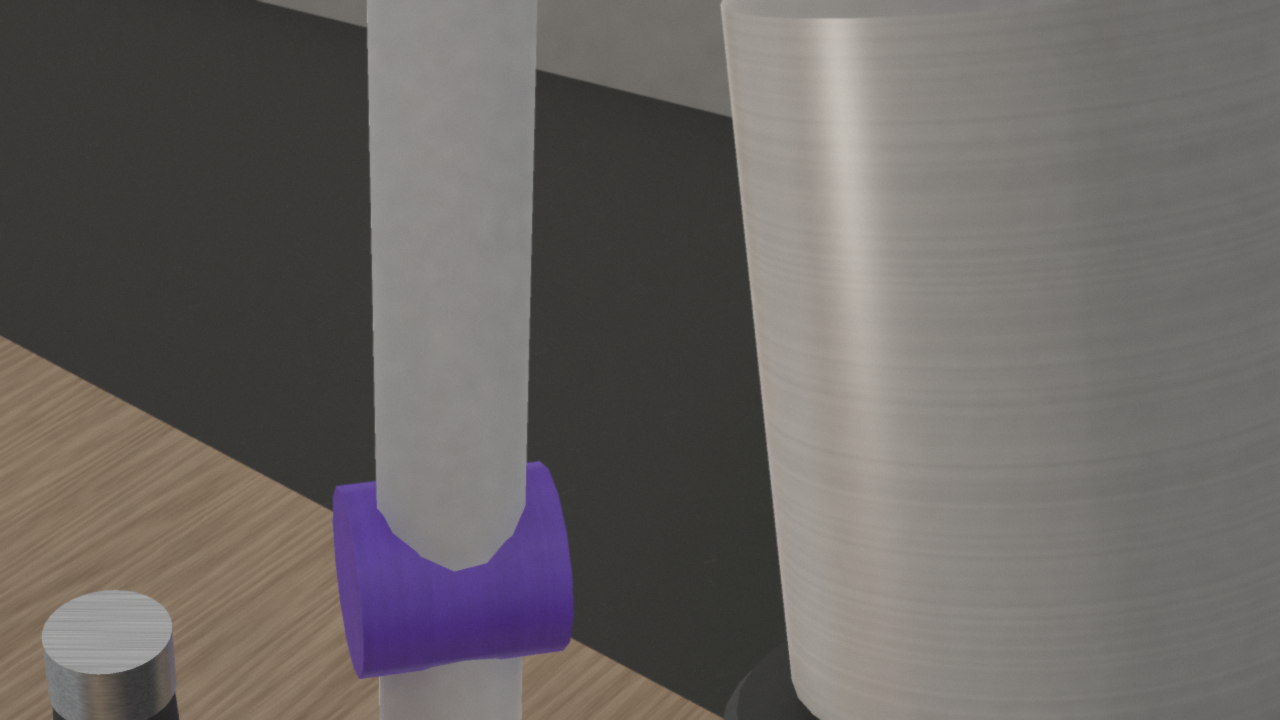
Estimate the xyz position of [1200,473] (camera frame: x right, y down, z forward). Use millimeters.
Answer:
(51, 10, 229)

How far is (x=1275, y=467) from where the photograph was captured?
0.233 meters

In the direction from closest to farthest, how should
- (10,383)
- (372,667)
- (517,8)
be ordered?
(517,8) < (372,667) < (10,383)

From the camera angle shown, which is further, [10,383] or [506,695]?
[10,383]

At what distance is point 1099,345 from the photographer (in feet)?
0.734

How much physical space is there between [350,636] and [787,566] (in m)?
0.486

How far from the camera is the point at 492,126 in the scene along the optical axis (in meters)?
0.619

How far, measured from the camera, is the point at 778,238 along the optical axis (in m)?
0.238

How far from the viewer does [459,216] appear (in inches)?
24.82

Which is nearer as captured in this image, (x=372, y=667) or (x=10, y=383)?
(x=372, y=667)

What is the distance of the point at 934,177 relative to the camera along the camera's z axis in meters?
0.223

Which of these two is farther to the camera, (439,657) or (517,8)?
(439,657)

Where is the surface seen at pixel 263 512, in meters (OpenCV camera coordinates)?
(-0.150, 0.061, 0.996)

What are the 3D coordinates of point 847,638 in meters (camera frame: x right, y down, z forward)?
(0.020, 0.027, 0.243)

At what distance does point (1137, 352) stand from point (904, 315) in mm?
21

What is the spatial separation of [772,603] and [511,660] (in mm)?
1644

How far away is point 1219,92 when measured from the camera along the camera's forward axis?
222mm

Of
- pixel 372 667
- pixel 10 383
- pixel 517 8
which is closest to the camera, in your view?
pixel 517 8

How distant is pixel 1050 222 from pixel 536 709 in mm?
705

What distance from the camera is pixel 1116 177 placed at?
22.0 centimetres

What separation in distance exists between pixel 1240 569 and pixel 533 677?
70.3cm

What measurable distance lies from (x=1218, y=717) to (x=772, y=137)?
6.9 centimetres

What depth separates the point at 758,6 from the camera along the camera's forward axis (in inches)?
9.19
